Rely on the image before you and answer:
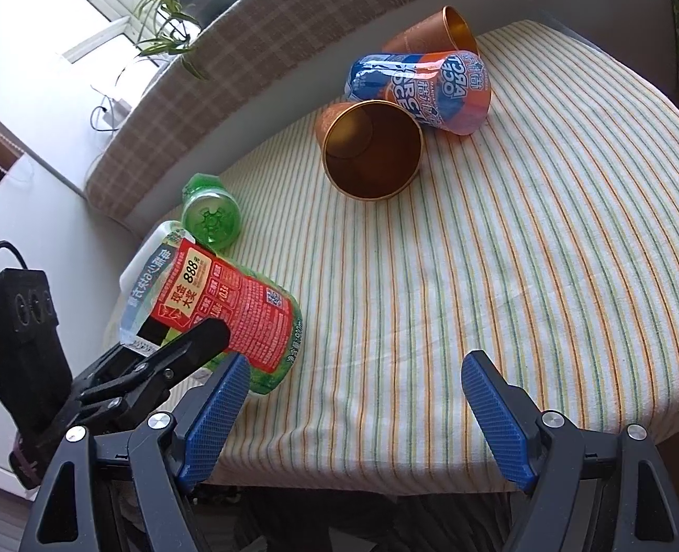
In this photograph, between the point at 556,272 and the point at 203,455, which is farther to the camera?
the point at 556,272

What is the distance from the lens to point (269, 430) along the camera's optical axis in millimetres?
183

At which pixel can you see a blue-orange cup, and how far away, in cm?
[425, 83], 17.9 cm

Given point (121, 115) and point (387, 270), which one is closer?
point (387, 270)

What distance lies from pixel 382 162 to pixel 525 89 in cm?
13.8

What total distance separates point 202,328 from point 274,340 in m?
0.049

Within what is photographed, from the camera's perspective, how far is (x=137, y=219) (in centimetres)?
61.4

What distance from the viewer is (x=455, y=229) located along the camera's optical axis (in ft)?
0.582

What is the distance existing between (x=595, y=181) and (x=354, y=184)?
16.1 cm

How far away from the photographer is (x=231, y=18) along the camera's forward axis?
11.85 inches

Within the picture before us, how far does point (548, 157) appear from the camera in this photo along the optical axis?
15.9 centimetres

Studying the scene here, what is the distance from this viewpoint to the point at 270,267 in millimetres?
265

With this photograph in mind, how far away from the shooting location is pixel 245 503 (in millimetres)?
401

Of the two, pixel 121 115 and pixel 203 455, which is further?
pixel 121 115

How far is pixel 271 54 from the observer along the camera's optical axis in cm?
35.1

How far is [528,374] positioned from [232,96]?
0.481 meters

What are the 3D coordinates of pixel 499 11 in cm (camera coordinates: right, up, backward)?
(20.2, 34.3, -27.3)

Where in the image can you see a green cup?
(211,220)

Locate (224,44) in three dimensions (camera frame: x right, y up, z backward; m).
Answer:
(-0.159, 0.309, -0.332)
